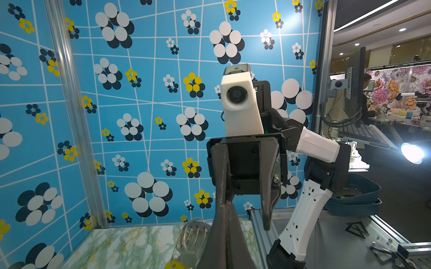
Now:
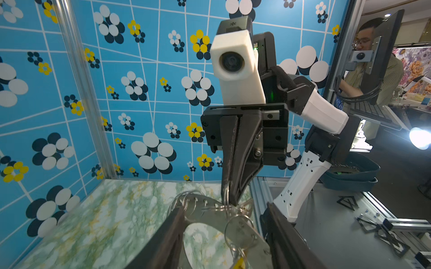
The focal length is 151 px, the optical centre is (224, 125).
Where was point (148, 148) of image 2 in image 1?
[142, 189]
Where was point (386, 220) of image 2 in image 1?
[400, 246]
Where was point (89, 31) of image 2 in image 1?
[88, 80]
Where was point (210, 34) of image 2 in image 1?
[201, 75]
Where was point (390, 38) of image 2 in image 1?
[359, 69]
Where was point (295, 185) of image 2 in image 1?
[300, 217]
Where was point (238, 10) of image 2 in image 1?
[225, 54]
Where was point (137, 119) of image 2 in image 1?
[131, 159]
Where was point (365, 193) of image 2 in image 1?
[372, 217]
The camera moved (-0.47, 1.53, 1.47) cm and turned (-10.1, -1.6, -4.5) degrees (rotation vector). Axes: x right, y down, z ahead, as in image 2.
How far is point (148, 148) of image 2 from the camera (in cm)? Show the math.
Same point in image 1: (142, 189)
Lens distortion: small
Corrected for the turn = (142, 189) rotated by (10.1, 1.6, 4.5) degrees = (148, 153)
Parallax in y = 153 - 148 = 5 px, too small to triangulate
Depth by eye ≈ 74.4 cm
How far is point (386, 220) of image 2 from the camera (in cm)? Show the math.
Same point in image 1: (400, 246)
Lens distortion: small, but non-square pixels can throw off triangulation
Depth by eye ≈ 58.9 cm
